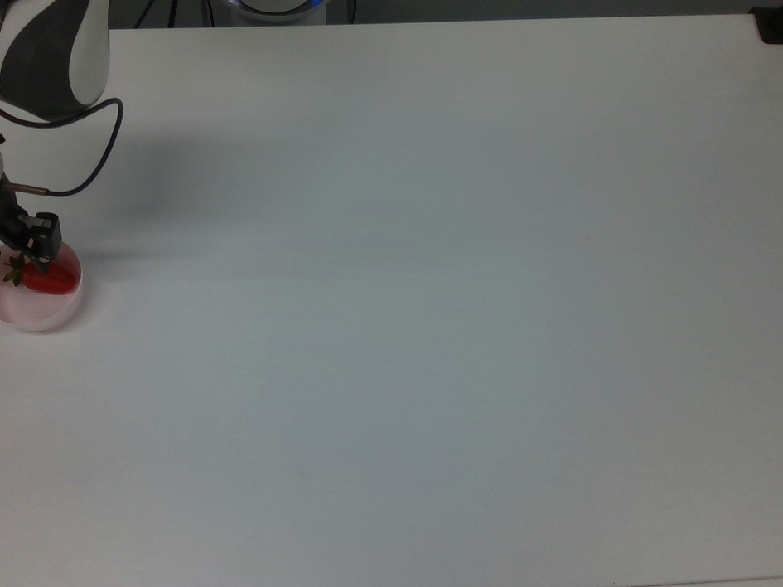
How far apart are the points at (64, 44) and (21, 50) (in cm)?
3.4
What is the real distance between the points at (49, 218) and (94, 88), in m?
0.194
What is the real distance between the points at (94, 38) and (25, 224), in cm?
23.9
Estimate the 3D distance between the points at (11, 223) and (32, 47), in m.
0.225
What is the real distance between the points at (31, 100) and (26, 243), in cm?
22.7
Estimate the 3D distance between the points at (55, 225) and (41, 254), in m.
0.053
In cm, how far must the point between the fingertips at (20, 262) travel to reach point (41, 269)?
3.7
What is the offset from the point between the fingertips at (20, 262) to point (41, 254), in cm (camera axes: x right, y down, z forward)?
4.1, -0.6, -4.2
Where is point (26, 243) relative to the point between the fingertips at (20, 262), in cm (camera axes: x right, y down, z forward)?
3.4, -1.8, -6.3
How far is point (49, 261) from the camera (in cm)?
85.0
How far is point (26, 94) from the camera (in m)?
0.616
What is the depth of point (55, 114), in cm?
63.7
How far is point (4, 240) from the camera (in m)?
0.777
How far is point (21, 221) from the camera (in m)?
0.771
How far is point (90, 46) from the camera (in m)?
0.622
